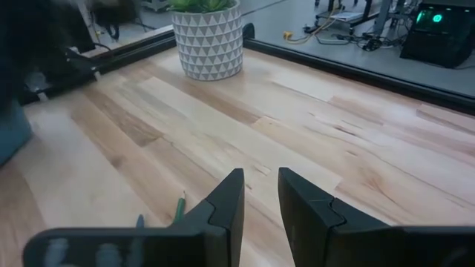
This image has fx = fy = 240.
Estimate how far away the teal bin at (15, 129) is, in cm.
35.0
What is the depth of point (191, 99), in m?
0.43
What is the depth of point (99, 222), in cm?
25.7
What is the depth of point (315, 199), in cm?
7.3
